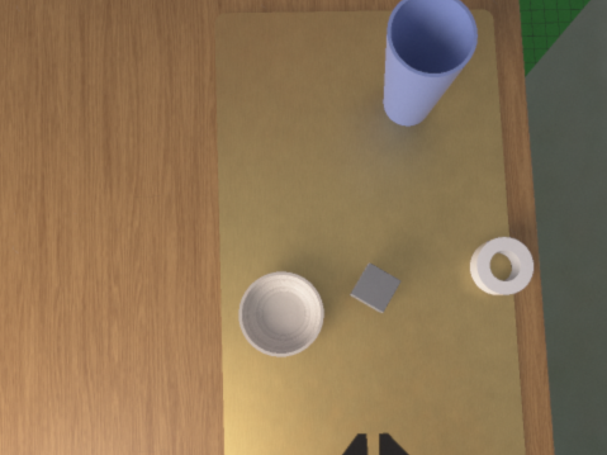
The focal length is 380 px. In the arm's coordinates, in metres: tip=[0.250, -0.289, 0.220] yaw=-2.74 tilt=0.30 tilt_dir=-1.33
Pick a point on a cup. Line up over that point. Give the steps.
Cup: pixel (426, 47)
Where the gripper would land: (347, 349)
Gap right in the image: about 0.078 m
Gap up in the image: about 0.291 m
Image right, in the arm's axes = (cos(yaw), sin(yaw)) = (cos(-2.74), sin(-2.74)) = (-0.920, -0.391)
Image up, in the arm's axes = (-sin(yaw), cos(yaw)) = (0.391, -0.920)
Move = gap right * image right + gap up * image up = 0.078 * (-0.920, -0.391) + 0.291 * (0.391, -0.920) = (0.042, -0.298) m
Target = tip + move = (0.250, -0.289) + (0.042, -0.298) = (0.292, -0.587) m
Distance to move = sqrt(0.042^2 + (-0.298)^2) = 0.301 m
Lined up already (within 0.02 m)? 0.301 >= 0.02, so no
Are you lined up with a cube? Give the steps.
Cube: pixel (375, 288)
Where the gripper would land: (347, 349)
Gap right in the image: about 0.026 m
Gap up in the image: about 0.062 m
Image right, in the arm's axes = (cos(yaw), sin(yaw)) = (cos(-2.74), sin(-2.74)) = (-0.920, -0.391)
Image up, in the arm's axes = (-sin(yaw), cos(yaw)) = (0.391, -0.920)
Move = gap right * image right + gap up * image up = 0.026 * (-0.920, -0.391) + 0.062 * (0.391, -0.920) = (0.000, -0.067) m
Target = tip + move = (0.250, -0.289) + (0.000, -0.067) = (0.250, -0.356) m
Distance to move = sqrt(0.000^2 + (-0.067)^2) = 0.067 m
Lined up (within 0.02 m)? 0.067 >= 0.02, so no
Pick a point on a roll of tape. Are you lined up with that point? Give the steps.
Roll of tape: pixel (516, 260)
Where the gripper would land: (347, 349)
Gap right in the image: about 0.176 m
Gap up in the image: about 0.089 m
Image right, in the arm's axes = (cos(yaw), sin(yaw)) = (cos(-2.74), sin(-2.74)) = (-0.920, -0.391)
Image up, in the arm's axes = (-sin(yaw), cos(yaw)) = (0.391, -0.920)
Move = gap right * image right + gap up * image up = 0.176 * (-0.920, -0.391) + 0.089 * (0.391, -0.920) = (-0.127, -0.151) m
Target = tip + move = (0.250, -0.289) + (-0.127, -0.151) = (0.123, -0.440) m
Distance to move = sqrt((-0.127)^2 + (-0.151)^2) = 0.197 m
Lined up (within 0.02 m)? 0.197 >= 0.02, so no
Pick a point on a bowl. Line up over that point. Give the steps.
Bowl: pixel (280, 314)
Where the gripper would land: (347, 349)
Gap right in the image: about -0.068 m
Gap up in the image: about 0.037 m
Image right, in the arm's axes = (cos(yaw), sin(yaw)) = (cos(-2.74), sin(-2.74)) = (-0.920, -0.391)
Image up, in the arm's axes = (-sin(yaw), cos(yaw)) = (0.391, -0.920)
Move = gap right * image right + gap up * image up = -0.068 * (-0.920, -0.391) + 0.037 * (0.391, -0.920) = (0.077, -0.007) m
Target = tip + move = (0.250, -0.289) + (0.077, -0.007) = (0.327, -0.296) m
Distance to move = sqrt(0.077^2 + (-0.007)^2) = 0.077 m
Lined up already (within 0.02 m)? 0.077 >= 0.02, so no
